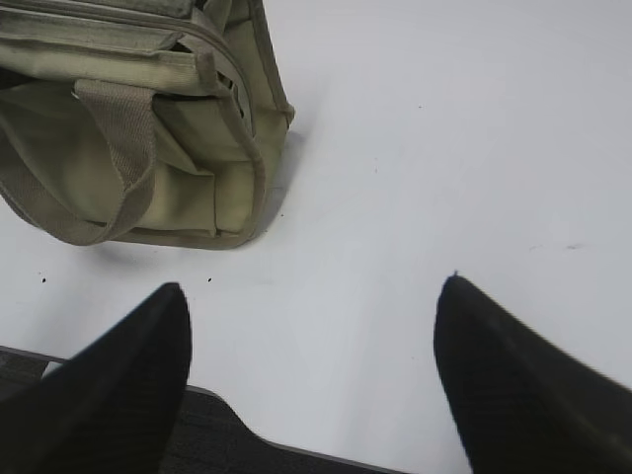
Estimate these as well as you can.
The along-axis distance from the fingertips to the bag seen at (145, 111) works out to 7.5 inches.
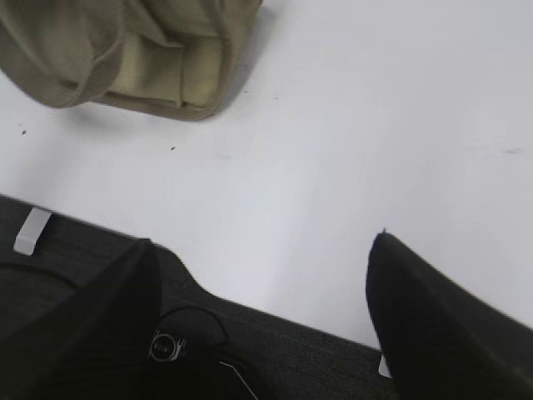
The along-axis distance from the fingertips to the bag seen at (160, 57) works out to 10.1 inches.
